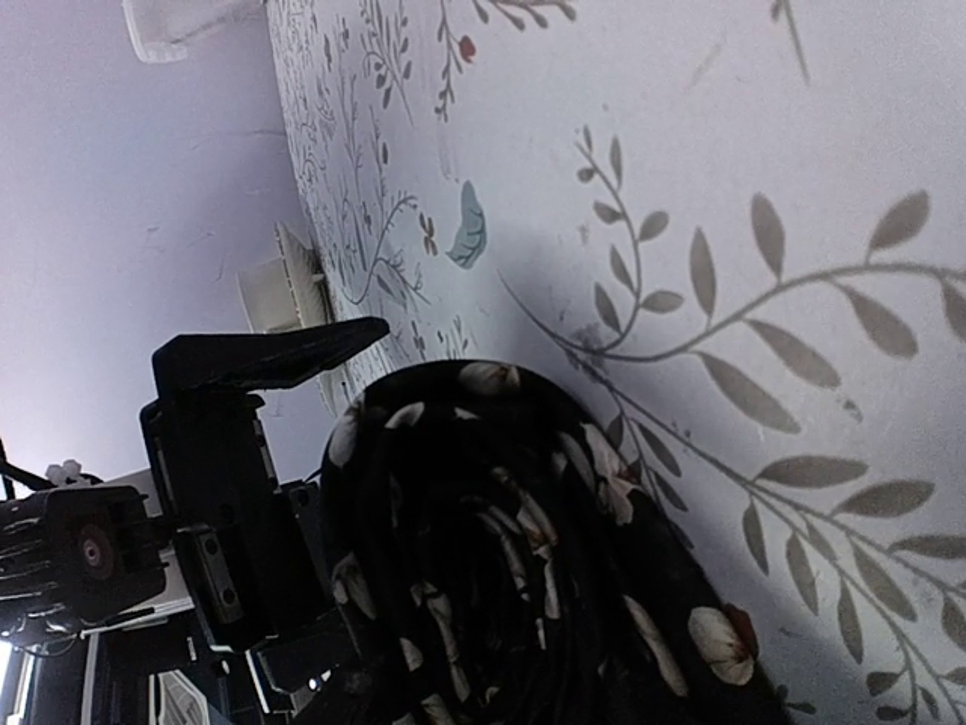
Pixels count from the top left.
In tool terms, how much left/right and up/down until the tool tip points at the white basket at pixel column 166, row 29 (metres)? Reply in plain English. The move is 0.209 m to the left and 0.178 m up.
What's the approach distance from the fingertips to the white basket at pixel column 166, row 29 (metres)? Reply in plain English. 0.252 m in the pointing direction.
